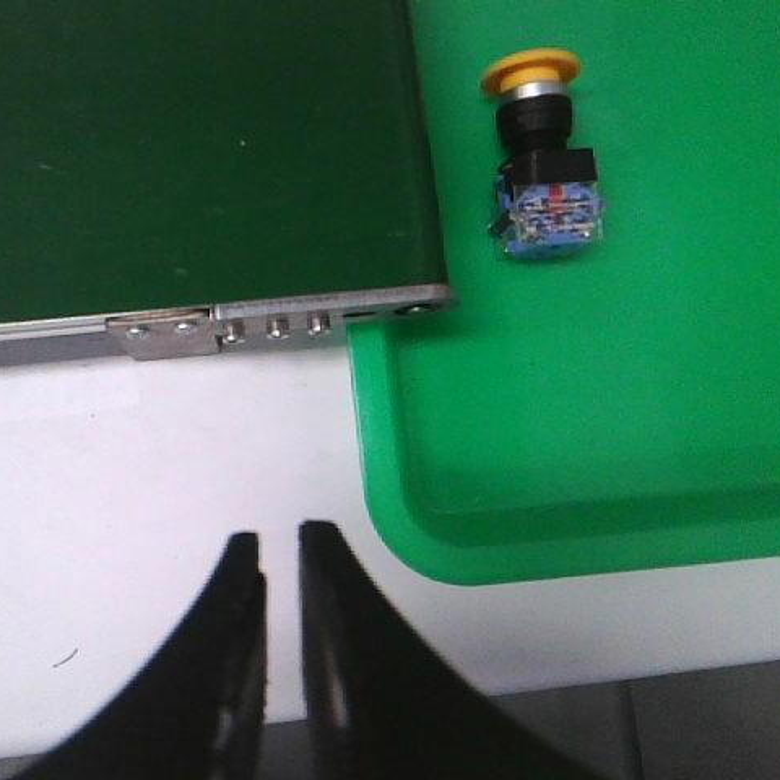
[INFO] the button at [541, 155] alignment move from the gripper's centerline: right: 0.098m / up: 0.042m
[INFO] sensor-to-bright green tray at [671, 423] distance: 0.310m
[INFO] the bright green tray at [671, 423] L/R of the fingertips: right
